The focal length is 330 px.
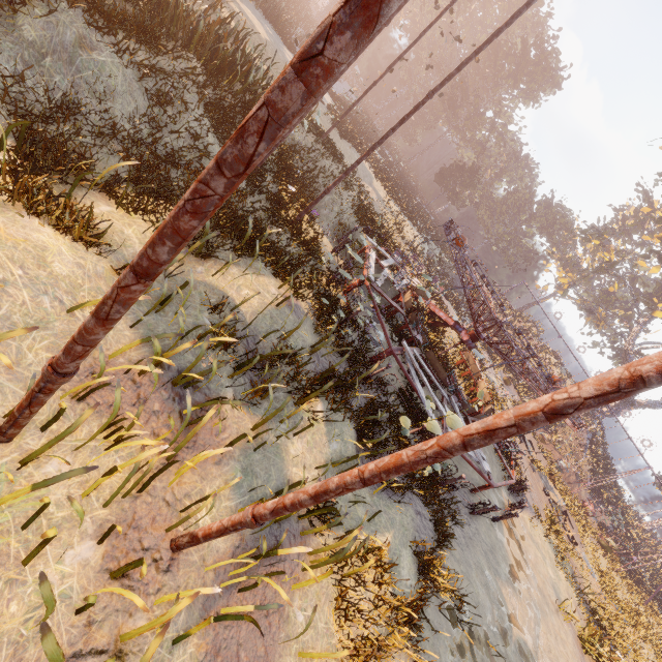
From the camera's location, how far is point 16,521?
9.65ft

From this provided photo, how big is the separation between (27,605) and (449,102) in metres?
64.7

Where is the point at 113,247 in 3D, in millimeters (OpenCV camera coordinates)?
(-3561, -1362, 5414)

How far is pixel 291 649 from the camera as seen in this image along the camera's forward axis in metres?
4.52

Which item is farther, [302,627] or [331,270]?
[331,270]

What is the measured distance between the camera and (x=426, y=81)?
75.8 metres

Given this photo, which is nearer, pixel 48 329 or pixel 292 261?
pixel 48 329

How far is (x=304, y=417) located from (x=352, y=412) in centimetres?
136

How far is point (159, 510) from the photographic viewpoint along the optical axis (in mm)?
3955

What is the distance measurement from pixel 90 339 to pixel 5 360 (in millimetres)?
1370

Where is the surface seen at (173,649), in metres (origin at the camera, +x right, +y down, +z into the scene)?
(-1.54, 3.11, 3.24)

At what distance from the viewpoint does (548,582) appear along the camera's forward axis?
12922mm

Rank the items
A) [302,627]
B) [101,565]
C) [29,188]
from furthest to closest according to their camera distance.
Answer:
[302,627]
[29,188]
[101,565]

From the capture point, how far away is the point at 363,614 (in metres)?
5.58

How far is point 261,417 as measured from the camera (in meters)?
6.34

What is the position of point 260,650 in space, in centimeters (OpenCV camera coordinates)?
(-90, 404, 420)

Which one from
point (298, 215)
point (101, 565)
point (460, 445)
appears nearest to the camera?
point (460, 445)

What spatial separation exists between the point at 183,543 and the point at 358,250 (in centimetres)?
1398

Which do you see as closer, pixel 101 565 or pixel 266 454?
pixel 101 565

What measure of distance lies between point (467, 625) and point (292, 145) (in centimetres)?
1799

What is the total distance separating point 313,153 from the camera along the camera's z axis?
16141 mm

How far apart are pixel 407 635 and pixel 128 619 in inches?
214

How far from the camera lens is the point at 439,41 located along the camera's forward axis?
64875 mm
